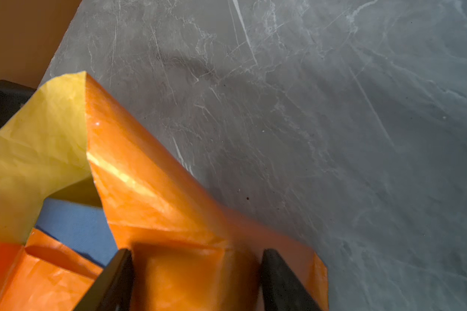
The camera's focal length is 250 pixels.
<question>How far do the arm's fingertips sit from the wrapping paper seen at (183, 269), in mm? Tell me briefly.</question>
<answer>The distance from the fingertips to the wrapping paper seen at (183, 269) is 19 mm.</answer>
